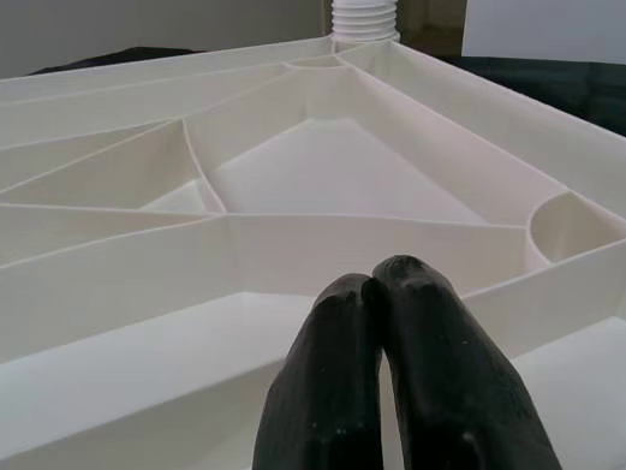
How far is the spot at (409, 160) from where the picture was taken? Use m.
0.232
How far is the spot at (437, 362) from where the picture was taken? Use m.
0.063
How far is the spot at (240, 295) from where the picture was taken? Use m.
0.160
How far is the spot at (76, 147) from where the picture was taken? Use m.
0.216
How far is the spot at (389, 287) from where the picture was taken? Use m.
0.082
